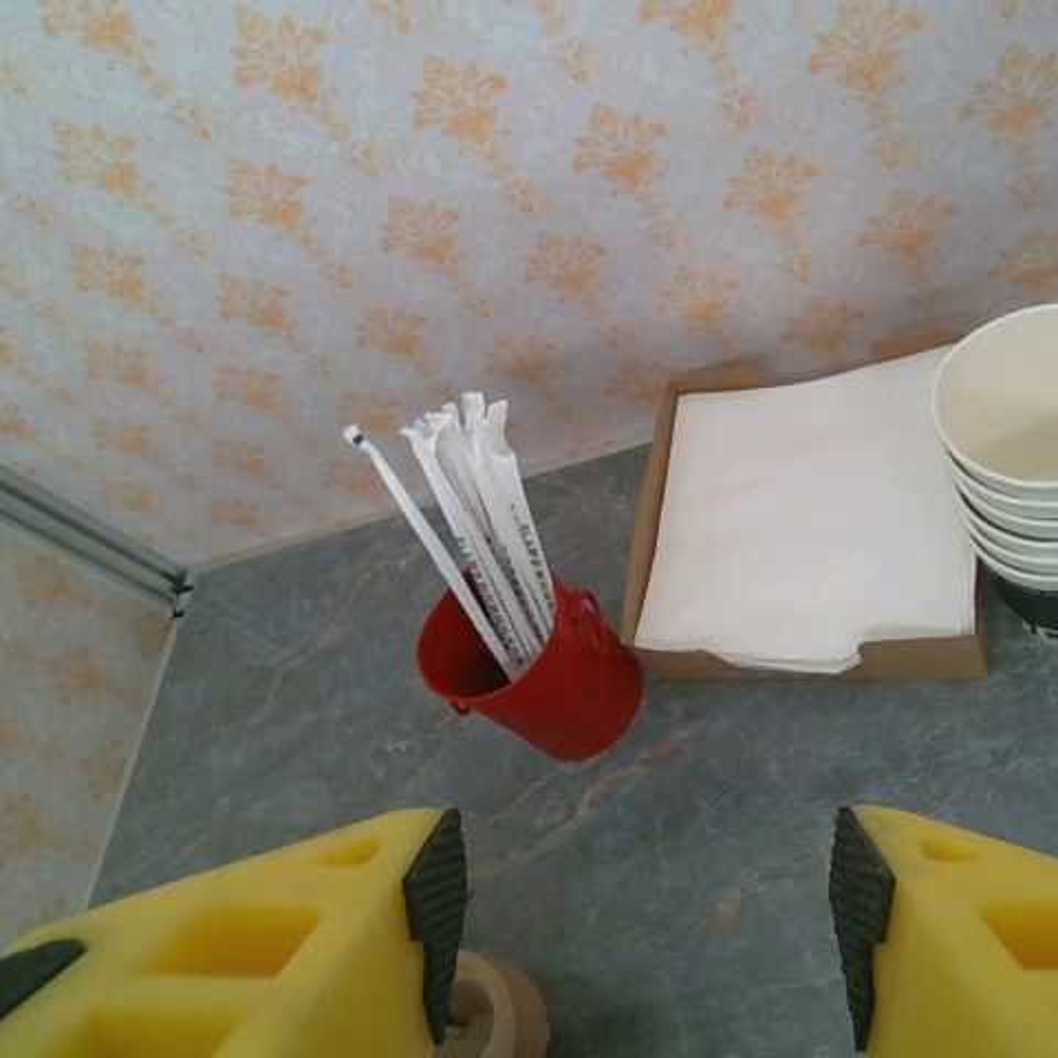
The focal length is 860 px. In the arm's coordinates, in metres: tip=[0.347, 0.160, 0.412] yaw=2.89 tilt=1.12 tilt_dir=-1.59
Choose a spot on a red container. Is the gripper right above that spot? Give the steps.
Red container: pixel (574, 704)
Where the gripper would land: (1031, 1055)
Gap right in the image ≈ -0.207 m
Gap up in the image ≈ 0.183 m
Image right, in the arm's axes = (cos(yaw), sin(yaw)) = (cos(2.89), sin(2.89)) = (-0.969, 0.249)
Image up, in the arm's axes = (-sin(yaw), cos(yaw)) = (-0.249, -0.969)
Move = gap right × image right + gap up × image up = -0.207 × (-0.969, 0.249) + 0.183 × (-0.249, -0.969) = (0.155, -0.229) m
New position = tip + move = (0.347, 0.160) + (0.155, -0.229) = (0.502, -0.069) m
Length of the move = √(0.155² + (-0.229)²) = 0.277 m
Lined up (within 0.02 m)? 0.277 ≥ 0.02, so no
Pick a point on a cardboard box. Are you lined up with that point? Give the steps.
Cardboard box: pixel (955, 655)
Where the gripper would land: (1031, 1055)
Gap right in the image ≈ 0.008 m, ignoring height (the point only appears left of the landing spot because of the viewpoint)
Gap up in the image ≈ 0.181 m
Image right, in the arm's axes = (cos(yaw), sin(yaw)) = (cos(2.89), sin(2.89)) = (-0.969, 0.249)
Image up, in the arm's axes = (-sin(yaw), cos(yaw)) = (-0.249, -0.969)
Move = gap right × image right + gap up × image up = 0.008 × (-0.969, 0.249) + 0.181 × (-0.249, -0.969) = (-0.053, -0.173) m
New position = tip + move = (0.347, 0.160) + (-0.053, -0.173) = (0.294, -0.013) m
Length of the move = √((-0.053)² + (-0.173)²) = 0.181 m
Lined up (within 0.02 m)? 0.181 ≥ 0.02, so no
